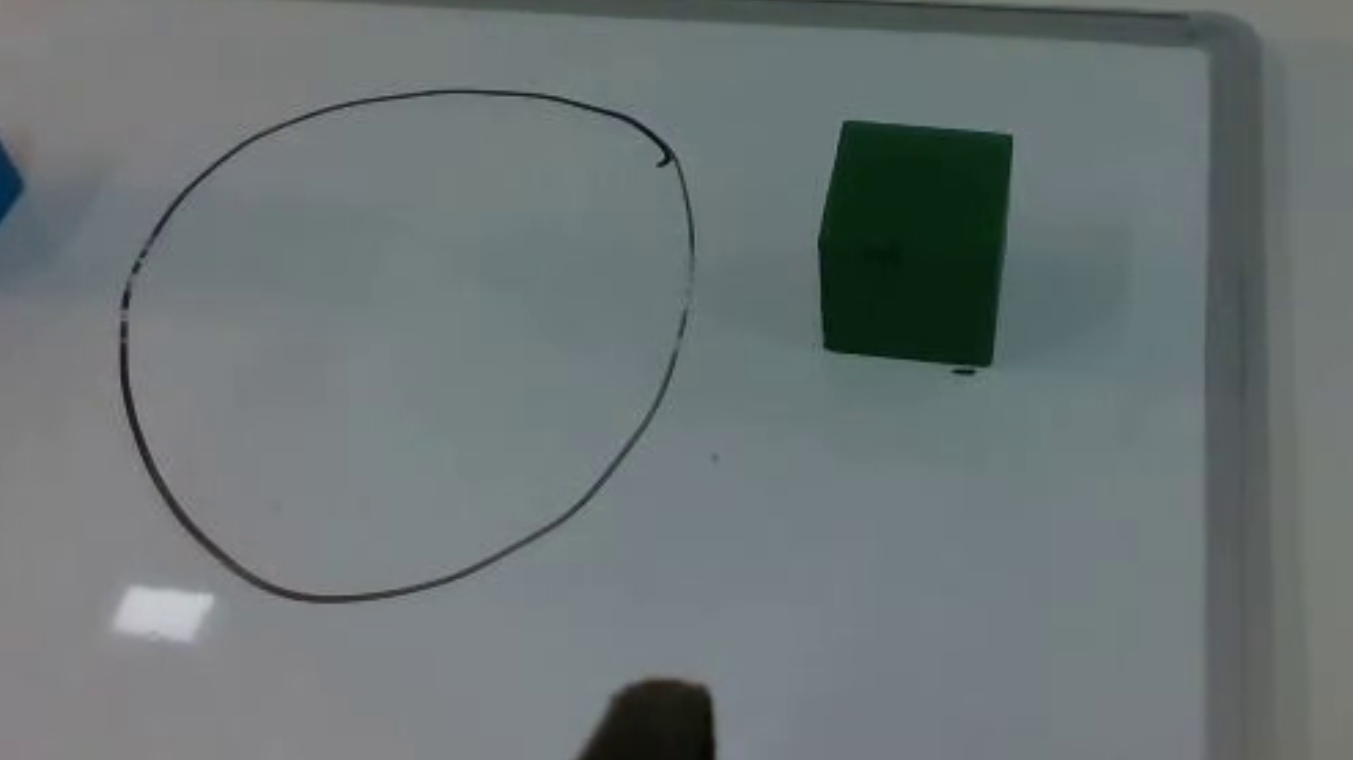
Which way, up or down in the image, would the whiteboard @ column 948, row 594 have to slide to end up at the dark green cube @ column 912, row 237?

up

To be centred horizontally in the shot, must the dark green cube @ column 912, row 237 move to the right or to the left?

left

Is the dark green cube @ column 912, row 237 too wide for a parallel gripper with a 4.1 in stroke?

nope

which way must the whiteboard @ column 948, row 594 travel sideways to end up centred in the photo?

left

